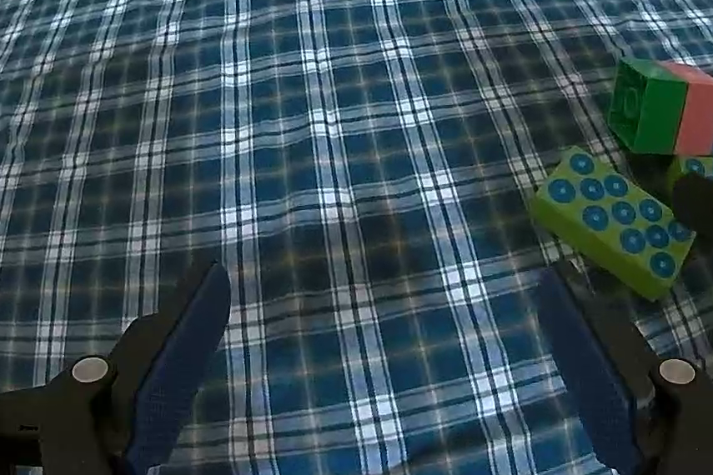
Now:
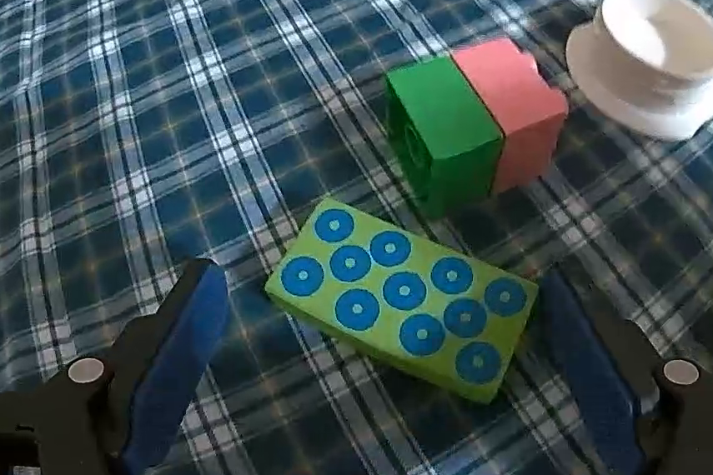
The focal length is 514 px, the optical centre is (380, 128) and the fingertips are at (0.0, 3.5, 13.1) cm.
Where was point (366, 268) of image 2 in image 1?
[601, 194]
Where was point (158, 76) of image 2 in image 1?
[432, 33]
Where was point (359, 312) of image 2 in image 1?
[596, 219]
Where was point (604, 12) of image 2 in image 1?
out of view
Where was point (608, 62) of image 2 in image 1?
out of view
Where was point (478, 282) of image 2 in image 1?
[665, 217]
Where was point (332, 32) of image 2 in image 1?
[566, 40]
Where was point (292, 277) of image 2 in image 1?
[555, 190]
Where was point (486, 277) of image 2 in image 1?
[669, 217]
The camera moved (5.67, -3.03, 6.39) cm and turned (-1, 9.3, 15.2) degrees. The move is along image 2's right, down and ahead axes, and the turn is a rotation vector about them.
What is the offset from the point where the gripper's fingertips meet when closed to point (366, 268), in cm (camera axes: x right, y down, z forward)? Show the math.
In image 1: (601, 194)
Lens distortion: too large to triangulate
Estimated depth ≈ 11.8 cm
Right of the camera = (x - centre x) × depth / focal length = (366 - 380) × 11.8 / 514 = -0.3 cm
Down from the camera = (y - centre y) × depth / focal length = (268 - 128) × 11.8 / 514 = 3.2 cm
Offset = (right, down, depth) - fingertips = (-0.3, 3.2, 11.8) - (0.0, 3.5, 13.1) = (-0.3, -0.3, -1.3) cm
Is that point where the fingertips would close? yes
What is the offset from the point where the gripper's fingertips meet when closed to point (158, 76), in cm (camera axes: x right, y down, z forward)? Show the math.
In image 1: (432, 33)
Lens distortion: too large to triangulate
Estimated depth ≈ 18.1 cm
Right of the camera ≈ -8.4 cm
Down from the camera ≈ -2.0 cm
Offset = (right, down, depth) - fingertips = (-8.4, -2.0, 18.1) - (0.0, 3.5, 13.1) = (-8.4, -5.5, 5.0) cm
Is that point where the fingertips would close? no
